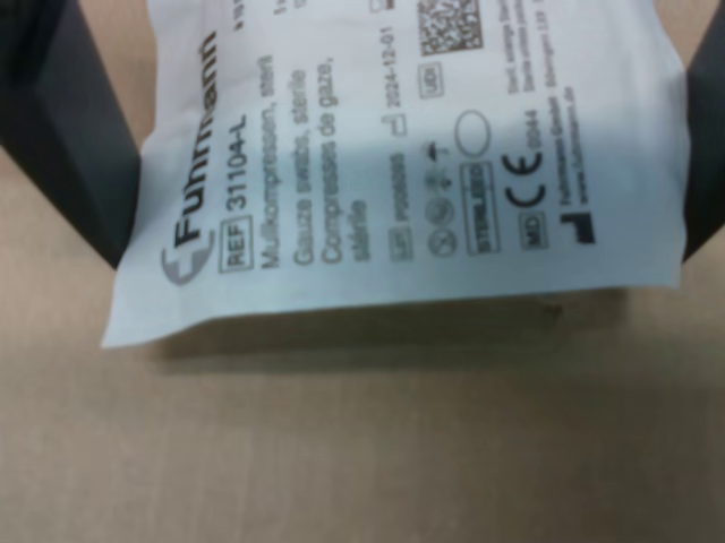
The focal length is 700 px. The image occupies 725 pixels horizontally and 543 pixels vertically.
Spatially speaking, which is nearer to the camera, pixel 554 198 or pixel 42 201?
pixel 554 198

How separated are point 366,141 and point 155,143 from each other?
40 mm

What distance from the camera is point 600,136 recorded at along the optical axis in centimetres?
9.1

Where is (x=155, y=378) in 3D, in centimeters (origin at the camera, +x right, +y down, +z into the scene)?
(-3.4, 1.8, 11.4)

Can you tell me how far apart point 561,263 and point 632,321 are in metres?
0.039

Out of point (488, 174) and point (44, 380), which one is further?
point (44, 380)

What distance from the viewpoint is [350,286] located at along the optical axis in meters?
0.091

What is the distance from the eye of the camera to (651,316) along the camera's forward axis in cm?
11.9

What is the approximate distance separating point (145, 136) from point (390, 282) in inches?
2.66

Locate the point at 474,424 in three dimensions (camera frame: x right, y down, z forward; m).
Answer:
(0.017, 0.025, 0.111)

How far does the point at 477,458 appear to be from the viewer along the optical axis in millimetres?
109

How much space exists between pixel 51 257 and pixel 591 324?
0.094 m

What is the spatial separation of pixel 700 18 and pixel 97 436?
0.141 metres

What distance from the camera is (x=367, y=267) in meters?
0.091

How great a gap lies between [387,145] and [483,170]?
13 mm

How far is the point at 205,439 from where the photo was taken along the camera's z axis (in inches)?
4.32

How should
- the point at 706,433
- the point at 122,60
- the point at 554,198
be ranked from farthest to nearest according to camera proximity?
the point at 122,60
the point at 706,433
the point at 554,198

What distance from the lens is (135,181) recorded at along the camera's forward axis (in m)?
0.111

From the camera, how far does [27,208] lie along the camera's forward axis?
12.7cm

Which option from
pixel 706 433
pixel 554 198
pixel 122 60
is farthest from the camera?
pixel 122 60

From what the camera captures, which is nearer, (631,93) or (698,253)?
(631,93)

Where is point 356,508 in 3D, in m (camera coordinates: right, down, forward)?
(-0.001, 0.036, 0.106)

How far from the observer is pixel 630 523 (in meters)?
0.105
